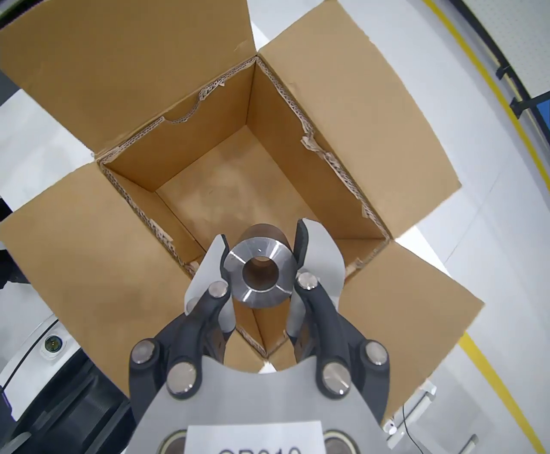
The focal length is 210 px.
Operator: How distant is point (363, 141) from point (285, 91) in cm? A rough figure will do. Tell me briefly.
Robot: Around 12 centimetres.
Operator: How far is point (166, 142) to point (437, 424) in cm? A rough figure will do. Tell me briefly.
Robot: approx 205 centimetres
Operator: what depth is point (363, 141) at
Use cm. A rough figure will do. Tell me briefly.
Robot: Estimated at 27 centimetres.
Operator: Point (166, 142) is it farther from camera than point (152, 278)? Write 1 for yes and 0 for no.
Robot: 1
